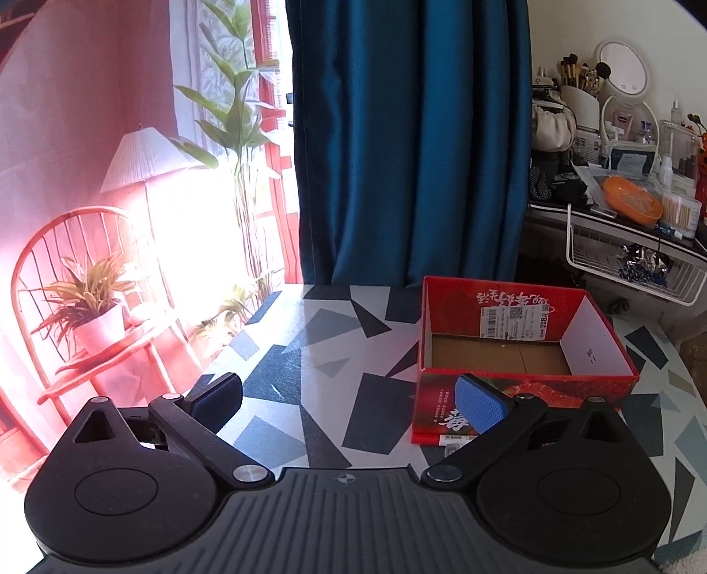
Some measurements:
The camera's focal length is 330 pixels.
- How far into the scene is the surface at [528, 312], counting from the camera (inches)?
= 20.1
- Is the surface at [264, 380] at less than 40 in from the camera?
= yes
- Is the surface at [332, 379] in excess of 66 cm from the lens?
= no
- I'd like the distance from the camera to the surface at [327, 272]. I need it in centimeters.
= 76.9
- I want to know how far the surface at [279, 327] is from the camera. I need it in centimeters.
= 64.2
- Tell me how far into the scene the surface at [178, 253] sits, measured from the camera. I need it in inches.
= 29.6
